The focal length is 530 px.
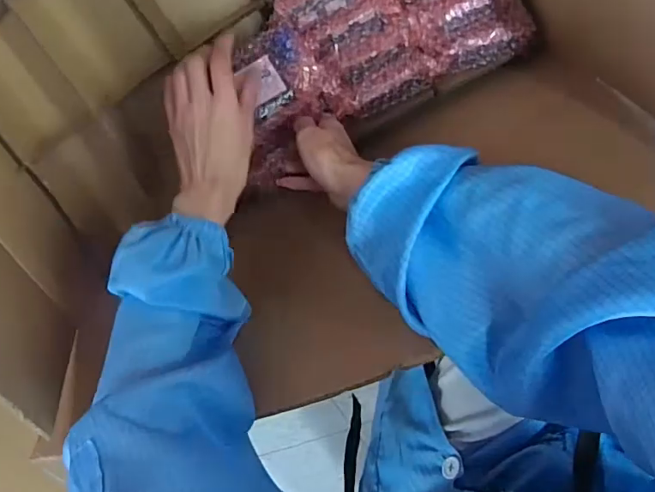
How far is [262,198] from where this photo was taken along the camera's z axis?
1.933 feet

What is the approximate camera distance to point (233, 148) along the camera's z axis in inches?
17.35

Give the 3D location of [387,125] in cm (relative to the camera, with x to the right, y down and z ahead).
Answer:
(6.6, -12.6, 55.6)

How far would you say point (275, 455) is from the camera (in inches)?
50.22

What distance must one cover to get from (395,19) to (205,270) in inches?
11.95

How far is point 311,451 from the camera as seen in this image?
1.21m

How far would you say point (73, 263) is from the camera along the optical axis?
57.3cm

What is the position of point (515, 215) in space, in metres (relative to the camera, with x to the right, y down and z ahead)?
(0.114, -0.016, 0.305)

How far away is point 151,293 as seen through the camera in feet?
1.20

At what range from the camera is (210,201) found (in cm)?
42.2

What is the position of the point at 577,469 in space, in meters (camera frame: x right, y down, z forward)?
(0.219, 0.185, 0.382)

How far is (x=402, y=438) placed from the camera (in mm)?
490

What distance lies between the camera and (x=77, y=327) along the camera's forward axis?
542 millimetres
